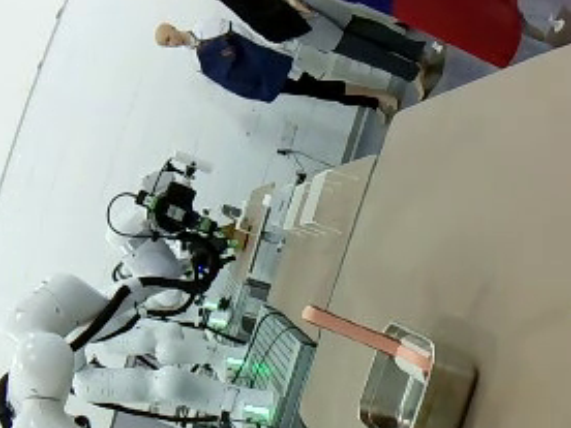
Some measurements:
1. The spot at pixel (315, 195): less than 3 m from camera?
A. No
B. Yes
B. Yes
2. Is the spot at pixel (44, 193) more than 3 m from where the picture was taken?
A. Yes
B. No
A. Yes
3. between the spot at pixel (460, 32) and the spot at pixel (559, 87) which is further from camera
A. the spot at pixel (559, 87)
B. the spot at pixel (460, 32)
B. the spot at pixel (460, 32)
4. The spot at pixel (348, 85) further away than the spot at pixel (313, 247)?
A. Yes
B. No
A. Yes
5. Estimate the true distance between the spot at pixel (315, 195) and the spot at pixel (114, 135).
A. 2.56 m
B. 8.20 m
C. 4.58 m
A. 2.56 m
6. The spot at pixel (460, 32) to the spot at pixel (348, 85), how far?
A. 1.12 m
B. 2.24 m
B. 2.24 m
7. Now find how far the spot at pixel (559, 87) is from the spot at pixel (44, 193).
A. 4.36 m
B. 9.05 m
A. 4.36 m
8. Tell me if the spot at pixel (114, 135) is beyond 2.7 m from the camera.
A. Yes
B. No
A. Yes
